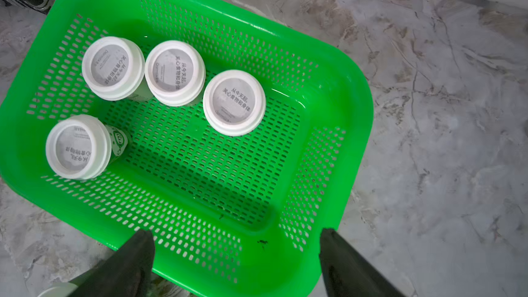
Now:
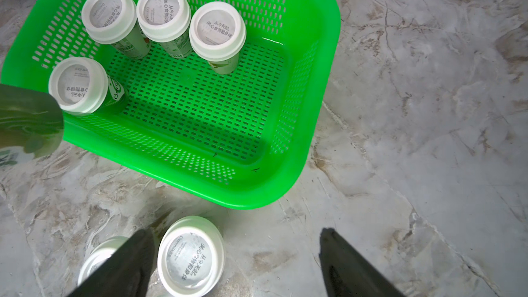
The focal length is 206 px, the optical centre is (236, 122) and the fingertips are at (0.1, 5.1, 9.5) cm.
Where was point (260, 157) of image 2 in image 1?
[267, 224]
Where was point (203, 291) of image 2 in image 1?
out of view
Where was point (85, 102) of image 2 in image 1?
[87, 169]
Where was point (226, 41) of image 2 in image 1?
[244, 116]
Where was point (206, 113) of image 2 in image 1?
[214, 170]
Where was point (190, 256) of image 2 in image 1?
out of view
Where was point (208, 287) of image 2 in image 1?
out of view
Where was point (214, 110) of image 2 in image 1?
[222, 167]
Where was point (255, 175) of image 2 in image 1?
[264, 258]
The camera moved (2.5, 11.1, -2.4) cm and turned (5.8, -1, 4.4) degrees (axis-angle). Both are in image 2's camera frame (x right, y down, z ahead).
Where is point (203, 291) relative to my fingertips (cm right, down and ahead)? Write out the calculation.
Same point in image 1: out of view, so can't triangulate
Depth by eye ≈ 20.4 cm
Right of the camera ≈ -3.3 cm
Down from the camera ≈ 15.6 cm
Offset = (right, down, depth) - fingertips = (-3.3, 15.6, 20.4) - (0.1, 5.1, 9.5) = (-3.4, 10.5, 10.9) cm
Between the fingers? no
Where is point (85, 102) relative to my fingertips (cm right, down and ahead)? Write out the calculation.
Same point in image 1: (87, 169)
Lens distortion: small
Corrected for the turn = (87, 169) rotated by (-5.8, 1, -4.4) degrees = (93, 202)
Disparity in y = 202 - 102 = 100 px
Pixels from centre = 202 - 122 = 80 px
Depth = (focal length · move down - pixels from centre · move ahead) / disparity = (206 · 11.1 - 80 · (-2.4)) / 100 = (2286.6 - (-192)) / 100 = 2478.6 / 100 = 24.8 cm
Right of the camera = (x - centre x) · depth / focal length = (85 - 236) · 24.8 / 206 = -18.2 cm
Down from the camera = (y - centre y) · depth / focal length = (102 - 122) · 24.8 / 206 = -2.4 cm
Offset = (right, down, depth) - fingertips = (-18.2, -2.4, 24.8) - (0.1, 5.1, 9.5) = (-18.3, -7.5, 15.3) cm
Between the fingers? no
